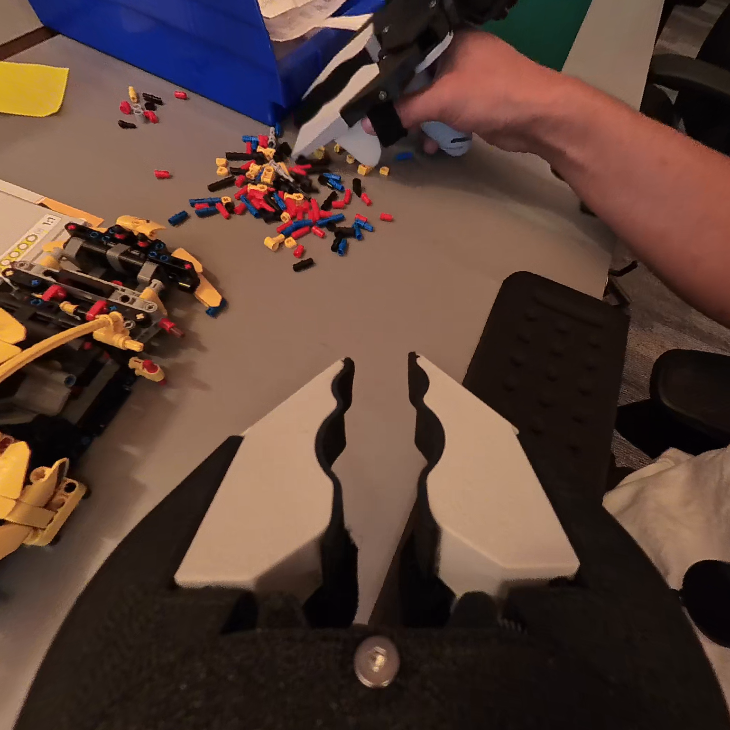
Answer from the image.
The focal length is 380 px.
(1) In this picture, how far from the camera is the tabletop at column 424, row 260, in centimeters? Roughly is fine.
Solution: Somewhere near 32 cm.
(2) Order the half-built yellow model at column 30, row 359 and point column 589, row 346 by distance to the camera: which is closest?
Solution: The half-built yellow model at column 30, row 359, it seems.
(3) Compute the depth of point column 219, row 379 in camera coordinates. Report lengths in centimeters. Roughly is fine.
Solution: 25 cm or so.
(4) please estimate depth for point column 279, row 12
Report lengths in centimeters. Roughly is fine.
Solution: 36 cm or so.
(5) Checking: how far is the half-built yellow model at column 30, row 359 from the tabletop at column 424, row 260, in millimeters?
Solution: Around 255 mm, point to point.
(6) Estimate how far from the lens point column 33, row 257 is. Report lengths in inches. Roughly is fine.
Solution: 11 in, roughly.
